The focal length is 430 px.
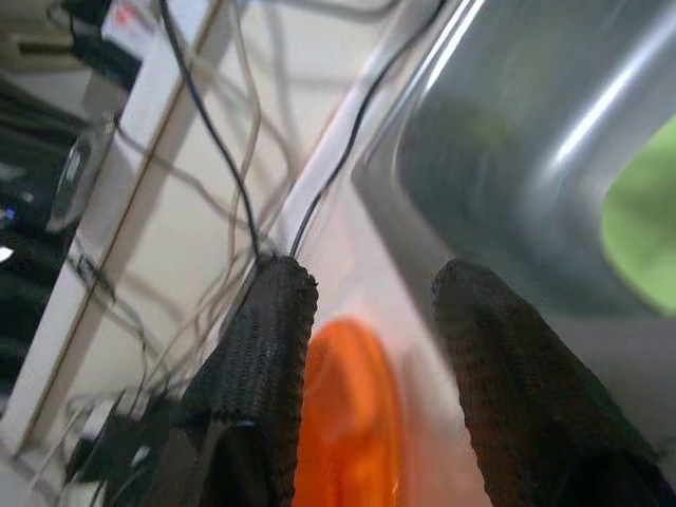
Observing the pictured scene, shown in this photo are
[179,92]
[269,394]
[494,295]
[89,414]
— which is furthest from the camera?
[89,414]

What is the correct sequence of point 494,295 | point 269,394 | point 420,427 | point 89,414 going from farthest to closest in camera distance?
point 89,414 → point 420,427 → point 494,295 → point 269,394

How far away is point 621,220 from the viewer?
1.103 feet

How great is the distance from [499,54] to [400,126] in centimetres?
11.0

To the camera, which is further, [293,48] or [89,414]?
[89,414]

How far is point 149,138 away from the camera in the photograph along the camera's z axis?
0.45 m

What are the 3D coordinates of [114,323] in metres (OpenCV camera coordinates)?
(-0.315, 0.090, 0.586)

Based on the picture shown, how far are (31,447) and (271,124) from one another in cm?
62.5

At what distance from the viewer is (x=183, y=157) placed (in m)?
0.49

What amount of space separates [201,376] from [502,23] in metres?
0.42

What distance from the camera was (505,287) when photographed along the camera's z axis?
0.282ft

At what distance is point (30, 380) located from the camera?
1.953 ft

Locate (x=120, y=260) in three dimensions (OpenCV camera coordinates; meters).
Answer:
(-0.283, 0.003, 0.541)

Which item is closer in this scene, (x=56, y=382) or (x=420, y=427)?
(x=420, y=427)

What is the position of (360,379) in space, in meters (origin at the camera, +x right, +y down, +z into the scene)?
(0.010, 0.068, 0.239)

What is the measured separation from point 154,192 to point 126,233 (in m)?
0.07

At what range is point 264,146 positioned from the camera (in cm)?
50.0

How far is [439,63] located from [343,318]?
252mm

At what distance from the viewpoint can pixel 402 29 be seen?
454 millimetres

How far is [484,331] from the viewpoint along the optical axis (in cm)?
7.7

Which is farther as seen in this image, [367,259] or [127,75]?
[127,75]

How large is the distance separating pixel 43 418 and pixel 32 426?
0.054 feet

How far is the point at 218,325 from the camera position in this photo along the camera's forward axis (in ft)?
1.95
